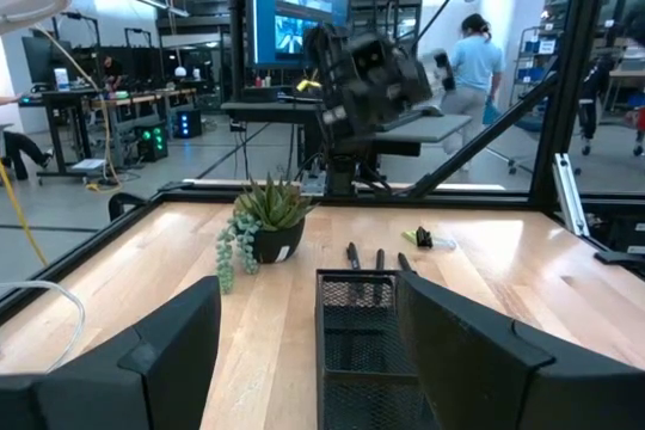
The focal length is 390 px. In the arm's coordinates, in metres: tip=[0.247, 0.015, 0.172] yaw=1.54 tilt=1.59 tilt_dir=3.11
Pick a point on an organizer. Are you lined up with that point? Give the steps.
Organizer: pixel (368, 341)
Spot straight below the gripper: below the picture
Gap right in the picture ≈ 0.081 m
Gap up in the picture ≈ 0.217 m
Picture right, in the arm's axes = (cos(yaw), sin(yaw)) = (cos(1.54), sin(1.54)) = (0.031, 1.000)
Picture up, in the arm's axes = (-sin(yaw), cos(yaw)) = (-1.000, 0.031)
Move = gap right * picture right + gap up * picture up = 0.081 * (0.031, 1.000) + 0.217 * (-1.000, 0.031) = (-0.214, 0.088) m
Goal = tip + move = (0.247, 0.015) + (-0.214, 0.088) = (0.033, 0.103) m
Distance to move = sqrt((-0.214)^2 + 0.088^2) = 0.231 m
Lined up (within 0.02 m)? 0.231 >= 0.02, so no
